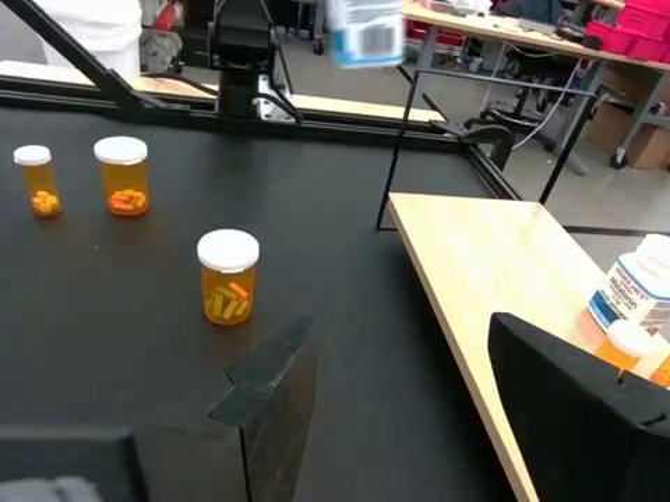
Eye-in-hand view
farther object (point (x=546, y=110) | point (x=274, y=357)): point (x=546, y=110)
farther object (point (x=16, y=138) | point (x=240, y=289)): point (x=16, y=138)
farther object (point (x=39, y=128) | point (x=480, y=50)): point (x=480, y=50)
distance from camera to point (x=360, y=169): 62.2 centimeters
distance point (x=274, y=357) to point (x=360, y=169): 56.0 centimeters
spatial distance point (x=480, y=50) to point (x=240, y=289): 376.9 centimeters
